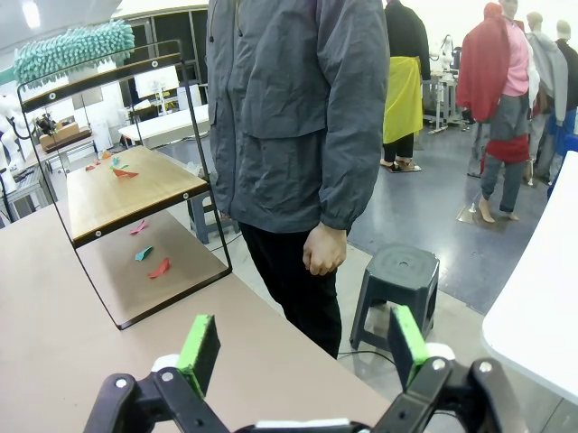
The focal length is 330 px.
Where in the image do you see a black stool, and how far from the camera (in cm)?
(402, 280), 111.0 cm

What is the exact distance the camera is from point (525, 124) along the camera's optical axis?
1.653 m

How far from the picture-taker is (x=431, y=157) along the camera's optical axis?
10.387ft

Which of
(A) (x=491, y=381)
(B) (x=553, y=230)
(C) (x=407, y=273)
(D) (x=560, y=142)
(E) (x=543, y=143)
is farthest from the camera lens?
(E) (x=543, y=143)

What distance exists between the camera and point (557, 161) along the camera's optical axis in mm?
2218

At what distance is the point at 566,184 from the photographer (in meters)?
0.675

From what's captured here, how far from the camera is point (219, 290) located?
49.5 cm

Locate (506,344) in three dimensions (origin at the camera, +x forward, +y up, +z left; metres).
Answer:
(0.327, -0.151, -0.273)

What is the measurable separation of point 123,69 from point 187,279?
344 mm

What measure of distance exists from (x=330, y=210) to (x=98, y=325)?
42.6cm

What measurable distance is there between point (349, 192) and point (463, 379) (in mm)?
448

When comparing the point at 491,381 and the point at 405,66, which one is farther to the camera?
the point at 405,66

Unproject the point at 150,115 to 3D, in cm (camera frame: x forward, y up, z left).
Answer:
(480.6, 180.3, 230.0)

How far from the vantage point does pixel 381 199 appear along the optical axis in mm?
2469

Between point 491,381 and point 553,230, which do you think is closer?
point 491,381

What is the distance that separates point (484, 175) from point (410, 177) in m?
0.920

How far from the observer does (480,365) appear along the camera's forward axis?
8.4 centimetres

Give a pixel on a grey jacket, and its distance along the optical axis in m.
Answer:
(289,118), 0.550 m

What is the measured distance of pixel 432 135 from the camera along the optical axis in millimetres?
3863
